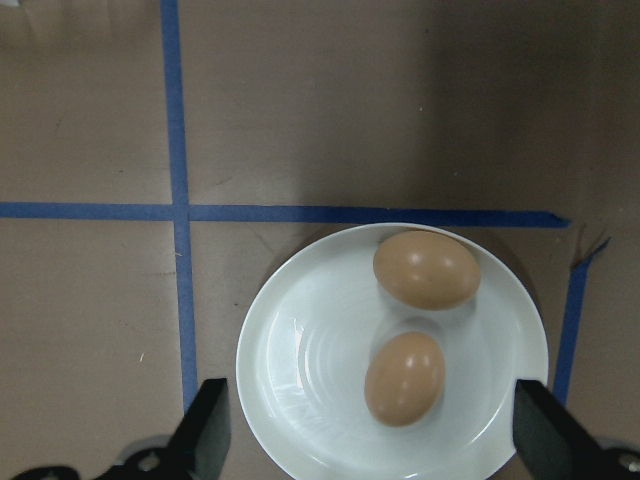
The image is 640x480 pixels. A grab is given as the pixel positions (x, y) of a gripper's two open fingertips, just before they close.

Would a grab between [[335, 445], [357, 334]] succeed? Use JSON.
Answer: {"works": false, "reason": "misses"}

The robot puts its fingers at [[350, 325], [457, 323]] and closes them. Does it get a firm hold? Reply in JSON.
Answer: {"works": false, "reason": "slips"}

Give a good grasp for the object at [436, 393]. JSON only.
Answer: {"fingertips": [[345, 387], [463, 363]]}

